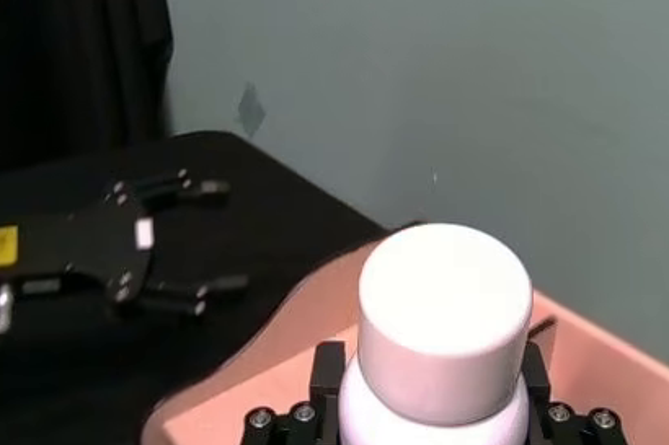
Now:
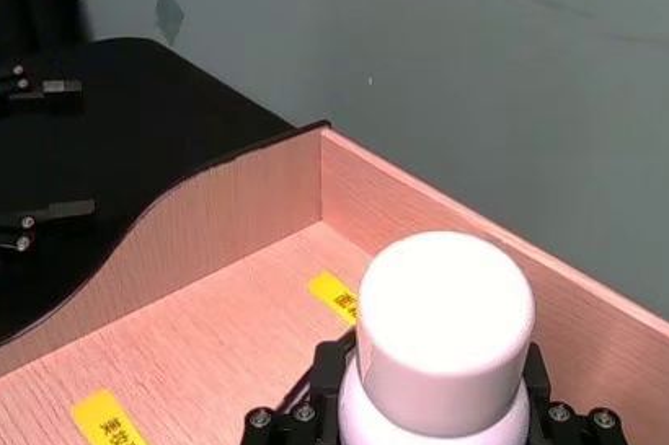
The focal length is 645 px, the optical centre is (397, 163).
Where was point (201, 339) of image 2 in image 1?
hidden
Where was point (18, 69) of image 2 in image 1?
[182, 172]
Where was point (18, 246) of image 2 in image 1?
[196, 311]
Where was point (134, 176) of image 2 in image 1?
[234, 255]
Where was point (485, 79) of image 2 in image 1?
[536, 180]
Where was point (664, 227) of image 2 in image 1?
out of view
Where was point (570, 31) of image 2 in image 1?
[607, 146]
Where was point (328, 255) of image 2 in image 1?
hidden
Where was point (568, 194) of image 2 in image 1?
[607, 277]
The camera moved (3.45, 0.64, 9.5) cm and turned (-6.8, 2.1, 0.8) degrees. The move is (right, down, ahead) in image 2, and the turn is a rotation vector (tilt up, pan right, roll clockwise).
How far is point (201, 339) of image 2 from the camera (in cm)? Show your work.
In image 1: hidden, so can't triangulate
Estimated depth ≈ 26.1 cm
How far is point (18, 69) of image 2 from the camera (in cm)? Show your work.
In image 1: (182, 172)
Lens distortion: small
Corrected for the turn = (182, 172) rotated by (6.8, -2.1, -0.8) degrees = (154, 98)
Parallax in x = 154 − 18 = 136 px
Pixels from centre = 154 − 397 = -243 px
Depth = (focal length × move right − pixels from centre × move ahead) / parallax = (645 × 3.45 − (-243) × 9.5) / 136 = (2225.25 − (-2308.5)) / 136 = 4533.75 / 136 = 33.3 cm
